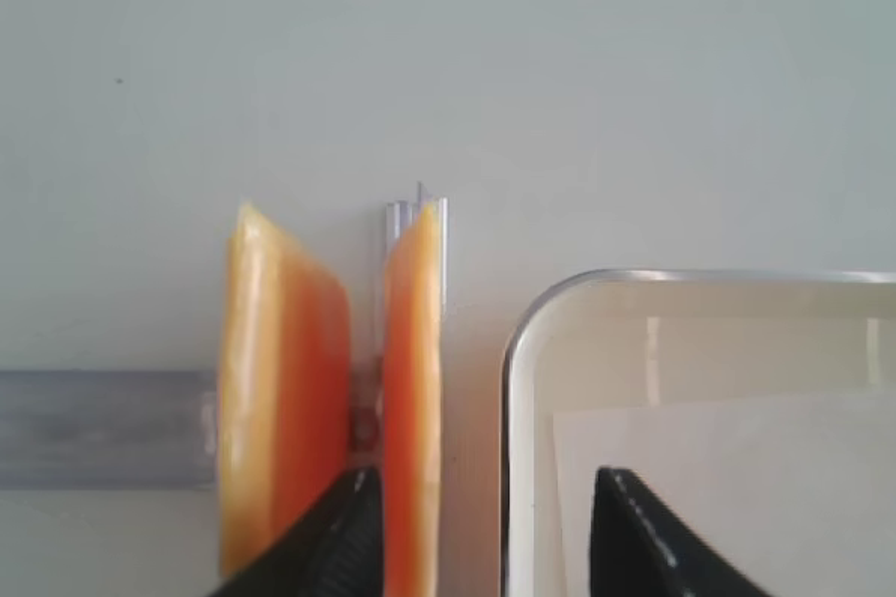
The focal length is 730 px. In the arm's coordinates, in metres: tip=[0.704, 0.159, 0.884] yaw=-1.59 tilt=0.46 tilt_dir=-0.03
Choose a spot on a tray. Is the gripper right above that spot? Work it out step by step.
Tray: pixel (612, 339)
Going straight down, the gripper lands at: (481, 449)
Offset right in the picture ≈ 0.039 m
Offset up in the picture ≈ 0.033 m
Picture right, in the arm's axes = (cos(yaw), sin(yaw)) = (cos(-1.59), sin(-1.59)) = (-0.019, -1.000)
Picture up, in the arm's axes = (-sin(yaw), cos(yaw)) = (1.000, -0.019)
Move = offset right × picture right + offset up × picture up = 0.039 × (-0.019, -1.000) + 0.033 × (1.000, -0.019) = (0.032, -0.040) m
New position = tip + move = (0.704, 0.159) + (0.032, -0.040) = (0.736, 0.119) m
Distance to move = √(0.032² + (-0.040)²) = 0.051 m
Lined up (within 0.02 m)? 0.051 ≥ 0.02, so no
